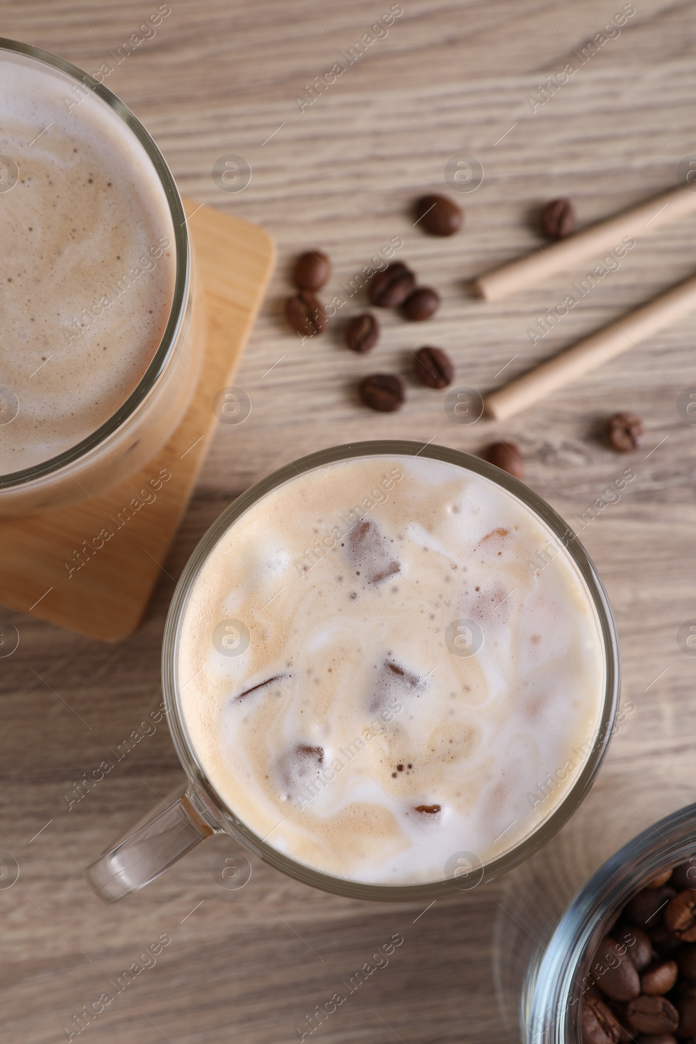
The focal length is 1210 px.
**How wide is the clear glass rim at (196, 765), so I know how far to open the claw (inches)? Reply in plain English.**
A grasp on the clear glass rim at (196, 765) requires a jaw opening of about 3.4 inches.

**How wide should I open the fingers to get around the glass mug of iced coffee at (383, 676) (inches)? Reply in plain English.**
The real width of the glass mug of iced coffee at (383, 676) is roughly 3.5 inches.

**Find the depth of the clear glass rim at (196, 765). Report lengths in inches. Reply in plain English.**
The depth of the clear glass rim at (196, 765) is 9.2 inches.

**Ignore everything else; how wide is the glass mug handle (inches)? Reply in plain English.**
The glass mug handle is approximately 0.4 inches in width.

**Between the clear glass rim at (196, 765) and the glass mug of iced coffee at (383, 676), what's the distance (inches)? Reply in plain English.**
In the real scene, the clear glass rim at (196, 765) and the glass mug of iced coffee at (383, 676) are separated by 1.6 inches, point to point.

